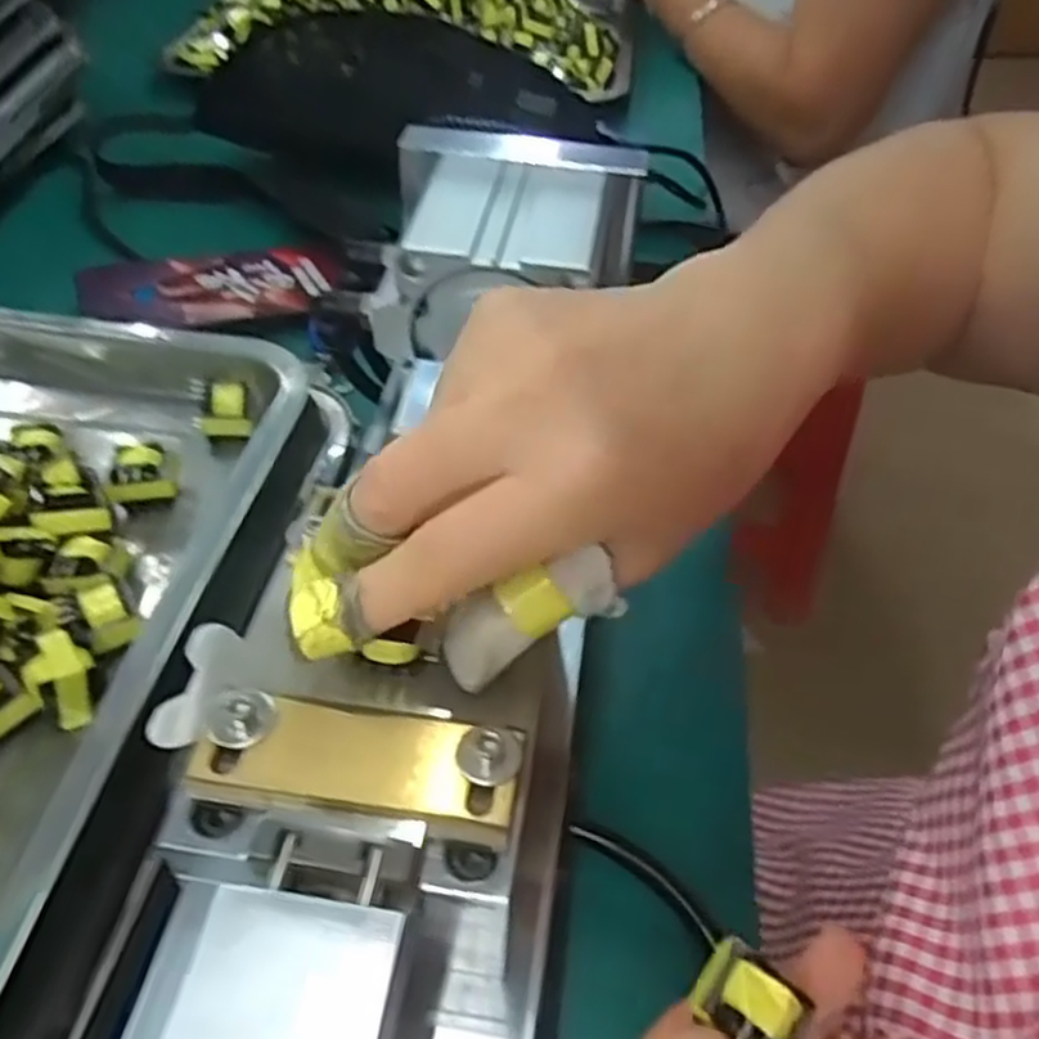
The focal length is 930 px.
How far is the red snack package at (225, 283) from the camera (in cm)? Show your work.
Edges: (78, 300), (341, 277)
Real size: about 15.1 cm
Size in the image = sqrt((341 - 78)^2 + (300 - 277)^2) = 264 px
Distance = focal length * real size / size in the image = 930 * 15.1 / 264 = 53.2 cm
